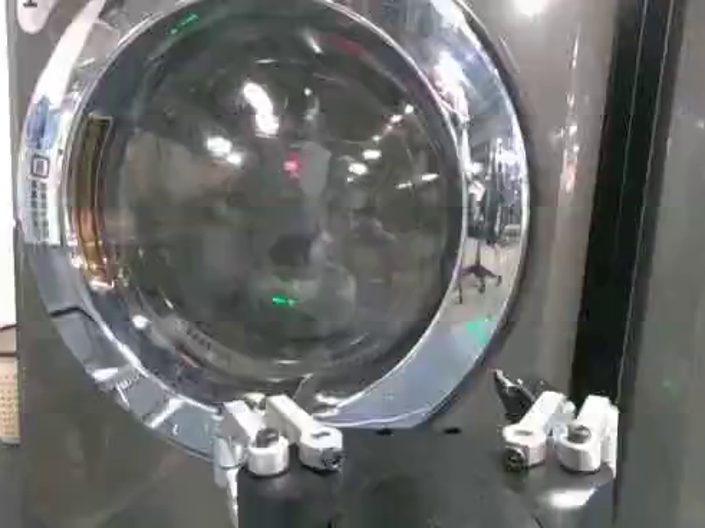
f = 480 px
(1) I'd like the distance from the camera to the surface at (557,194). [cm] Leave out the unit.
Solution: 51.3
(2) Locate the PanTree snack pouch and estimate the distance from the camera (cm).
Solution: no PanTree snack pouch in view
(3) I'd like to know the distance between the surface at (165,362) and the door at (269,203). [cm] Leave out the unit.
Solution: 22.2
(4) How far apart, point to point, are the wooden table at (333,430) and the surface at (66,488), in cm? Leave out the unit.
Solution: not found
